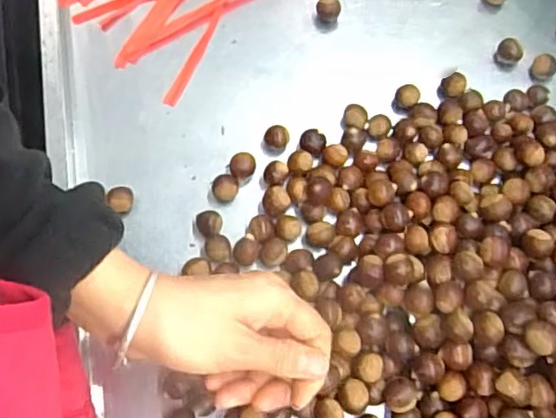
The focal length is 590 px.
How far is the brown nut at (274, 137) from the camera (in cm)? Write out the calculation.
Endpoints: (263, 137), (289, 137)
Physical size: about 2.4 cm
Size in pixels = 289 - 263 = 26 px
Distance = focal length * physical size / size in pixels = 590 * 2.4 / 26 = 54.5 cm
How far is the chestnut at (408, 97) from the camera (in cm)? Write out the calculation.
Endpoints: (393, 98), (420, 98)
Physical size: about 2.4 cm
Size in pixels = 420 - 393 = 27 px
Distance = focal length * physical size / size in pixels = 590 * 2.4 / 27 = 52.4 cm
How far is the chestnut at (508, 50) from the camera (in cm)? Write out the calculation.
Endpoints: (494, 53), (523, 53)
Physical size: about 2.8 cm
Size in pixels = 523 - 494 = 29 px
Distance = focal length * physical size / size in pixels = 590 * 2.8 / 29 = 57.0 cm
